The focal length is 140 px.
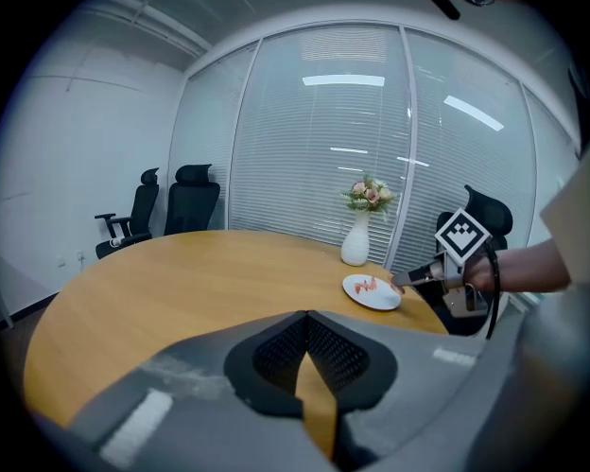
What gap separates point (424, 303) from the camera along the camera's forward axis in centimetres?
27.9

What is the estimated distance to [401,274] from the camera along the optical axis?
0.746ft

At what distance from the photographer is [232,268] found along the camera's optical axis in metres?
0.376

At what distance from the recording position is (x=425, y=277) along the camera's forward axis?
0.188 m

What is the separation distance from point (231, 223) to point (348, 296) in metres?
0.963

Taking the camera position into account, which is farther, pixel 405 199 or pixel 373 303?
pixel 405 199

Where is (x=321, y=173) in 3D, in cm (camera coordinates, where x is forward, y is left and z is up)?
(72.1, -14.3, 33.6)

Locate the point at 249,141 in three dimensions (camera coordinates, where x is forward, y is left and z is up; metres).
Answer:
(0.831, 0.309, 0.630)

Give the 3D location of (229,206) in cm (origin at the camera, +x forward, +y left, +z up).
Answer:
(98.9, 48.2, 21.5)

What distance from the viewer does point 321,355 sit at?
8.3 centimetres

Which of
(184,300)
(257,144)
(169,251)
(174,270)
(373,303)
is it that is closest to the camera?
(184,300)

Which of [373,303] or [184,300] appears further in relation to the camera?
[373,303]

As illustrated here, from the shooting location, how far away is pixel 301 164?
74.9cm

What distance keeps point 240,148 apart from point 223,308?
100.4 centimetres

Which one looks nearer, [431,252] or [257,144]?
[431,252]

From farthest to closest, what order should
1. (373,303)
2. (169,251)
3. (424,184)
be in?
(424,184) → (169,251) → (373,303)

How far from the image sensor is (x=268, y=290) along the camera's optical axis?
305 millimetres

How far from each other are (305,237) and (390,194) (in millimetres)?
524

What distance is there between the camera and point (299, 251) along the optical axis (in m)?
0.579

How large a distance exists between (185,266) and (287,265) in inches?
11.76

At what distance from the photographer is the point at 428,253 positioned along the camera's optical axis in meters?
0.582

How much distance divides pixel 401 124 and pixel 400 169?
0.248 m

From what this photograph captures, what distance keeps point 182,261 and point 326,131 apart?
861mm
